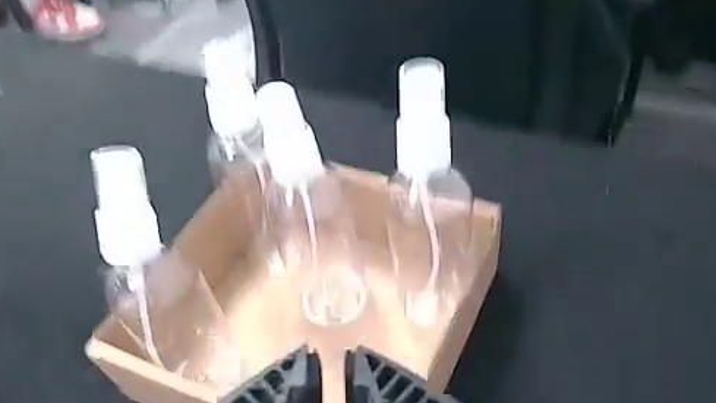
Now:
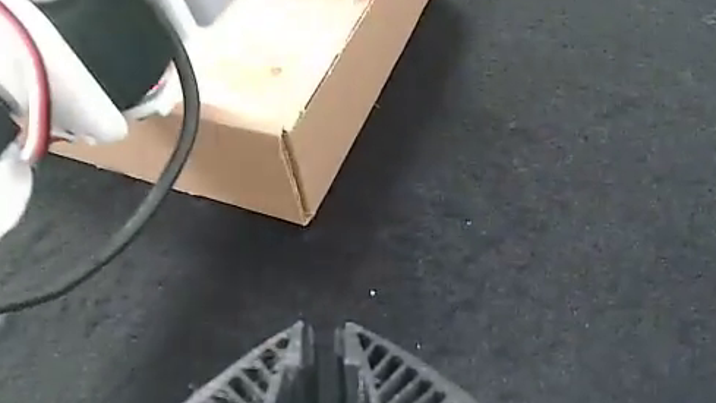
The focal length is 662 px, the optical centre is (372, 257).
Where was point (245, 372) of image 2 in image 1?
on the gripper
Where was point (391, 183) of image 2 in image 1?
out of view
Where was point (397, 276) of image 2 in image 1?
out of view
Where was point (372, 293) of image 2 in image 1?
out of view
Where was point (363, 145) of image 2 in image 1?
out of view
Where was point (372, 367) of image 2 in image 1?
on the gripper
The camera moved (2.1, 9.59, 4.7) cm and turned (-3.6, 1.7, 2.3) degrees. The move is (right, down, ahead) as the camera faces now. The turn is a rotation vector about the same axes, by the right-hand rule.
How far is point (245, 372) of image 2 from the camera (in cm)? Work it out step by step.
Same point in image 1: it moves with the camera, so can't triangulate
Estimated depth ≈ 11.7 cm
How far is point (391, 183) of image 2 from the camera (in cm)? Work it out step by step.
Same point in image 1: out of view, so can't triangulate
Estimated depth ≈ 26.6 cm
